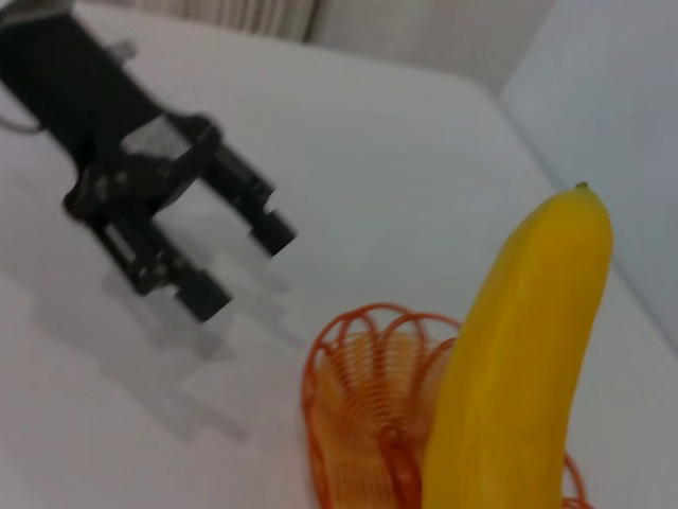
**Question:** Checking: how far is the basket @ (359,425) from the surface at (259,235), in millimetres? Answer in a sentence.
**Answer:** From the basket @ (359,425) to the surface at (259,235) it is 106 millimetres.

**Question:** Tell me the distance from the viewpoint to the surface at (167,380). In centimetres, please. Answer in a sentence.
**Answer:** The surface at (167,380) has a depth from the camera of 30.1 centimetres.

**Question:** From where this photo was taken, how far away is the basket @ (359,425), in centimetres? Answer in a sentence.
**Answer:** The basket @ (359,425) is at a depth of 31.6 centimetres.

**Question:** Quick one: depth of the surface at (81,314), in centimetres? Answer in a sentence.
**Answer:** In camera coordinates, the surface at (81,314) has a depth of 31.1 centimetres.

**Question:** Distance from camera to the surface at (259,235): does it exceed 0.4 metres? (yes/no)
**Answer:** No.

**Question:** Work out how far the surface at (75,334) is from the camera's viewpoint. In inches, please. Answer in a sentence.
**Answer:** The surface at (75,334) is at a depth of 11.9 inches.

